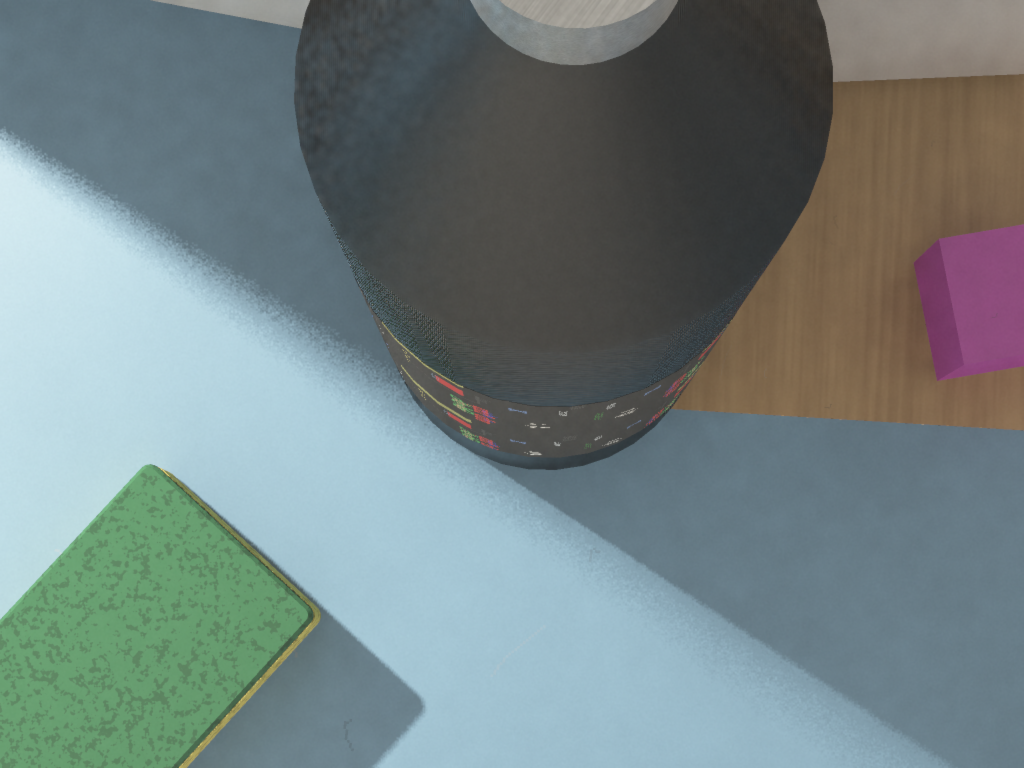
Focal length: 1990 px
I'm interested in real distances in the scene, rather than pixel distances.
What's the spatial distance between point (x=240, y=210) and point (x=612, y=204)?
28.5 cm
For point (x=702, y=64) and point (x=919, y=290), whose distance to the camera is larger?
Point (x=919, y=290)
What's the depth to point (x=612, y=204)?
28.9 cm
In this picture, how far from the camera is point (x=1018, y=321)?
51.9 cm
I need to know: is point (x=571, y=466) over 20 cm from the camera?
Yes
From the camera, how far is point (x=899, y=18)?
50.2 cm
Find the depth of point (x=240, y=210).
55.8 cm
